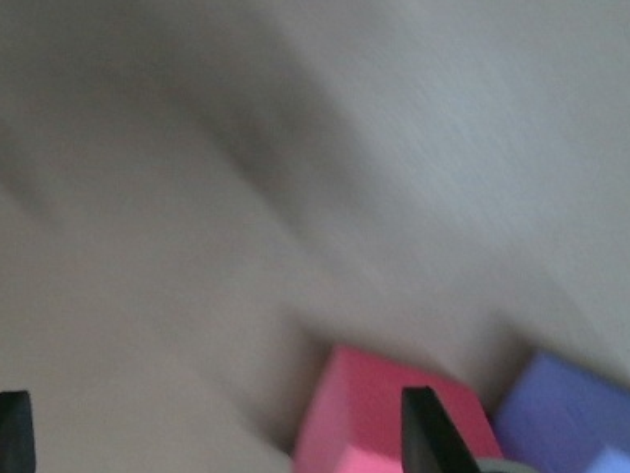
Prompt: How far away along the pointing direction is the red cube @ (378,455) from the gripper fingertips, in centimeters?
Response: 3.0 cm

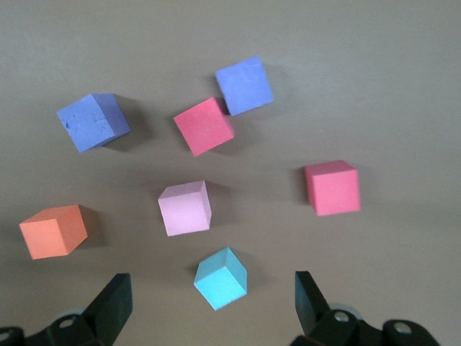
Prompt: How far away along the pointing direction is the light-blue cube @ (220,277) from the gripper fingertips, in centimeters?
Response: 25.2 cm

